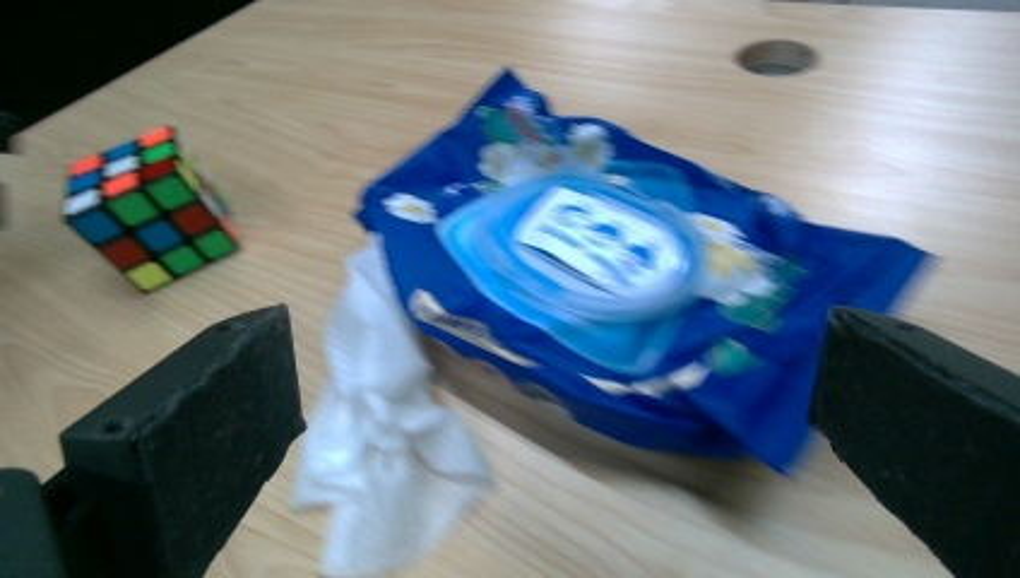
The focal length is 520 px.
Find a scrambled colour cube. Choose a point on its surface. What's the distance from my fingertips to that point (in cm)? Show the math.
Where the fingertips would meet: at (549, 329), depth ≈ 11.2 cm
Scrambled colour cube: at (143, 203), depth ≈ 25.8 cm
Ahead = object depth − fingertip depth = 25.8 − 11.2 = 14.6 cm
Right of the fingertips ≈ -19.0 cm
Down from the fingertips ≈ -5.1 cm
Distance = √(ahead² + right² + down²) = √(14.6² + (-19.0)² + (-5.1)²) = 24.5 cm
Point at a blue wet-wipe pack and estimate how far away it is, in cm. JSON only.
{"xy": [636, 282], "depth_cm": 20.0}
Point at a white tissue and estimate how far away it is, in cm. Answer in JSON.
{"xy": [395, 468], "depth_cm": 18.0}
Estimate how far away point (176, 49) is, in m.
0.526
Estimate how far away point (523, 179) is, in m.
0.251
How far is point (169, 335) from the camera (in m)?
0.262
